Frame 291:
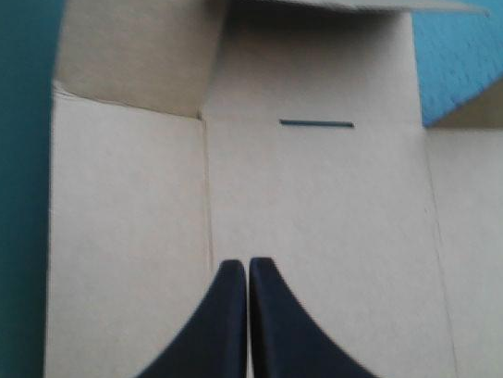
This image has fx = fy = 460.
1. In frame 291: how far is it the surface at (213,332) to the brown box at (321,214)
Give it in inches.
11.4
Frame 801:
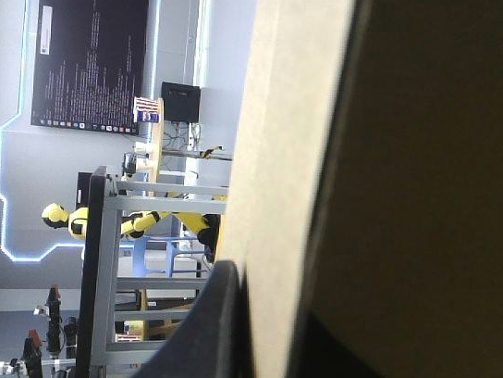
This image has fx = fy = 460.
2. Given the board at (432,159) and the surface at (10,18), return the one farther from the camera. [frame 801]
surface at (10,18)
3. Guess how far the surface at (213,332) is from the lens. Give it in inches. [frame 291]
3.3
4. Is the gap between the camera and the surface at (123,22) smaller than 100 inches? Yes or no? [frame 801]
no
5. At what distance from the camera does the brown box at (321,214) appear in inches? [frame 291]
14.4
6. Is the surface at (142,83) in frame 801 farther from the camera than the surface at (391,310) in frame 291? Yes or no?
yes
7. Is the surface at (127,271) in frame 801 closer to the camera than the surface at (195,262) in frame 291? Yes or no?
no
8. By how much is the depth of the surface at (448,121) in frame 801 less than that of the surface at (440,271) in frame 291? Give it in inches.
12.1
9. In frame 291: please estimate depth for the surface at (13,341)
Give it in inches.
11.4
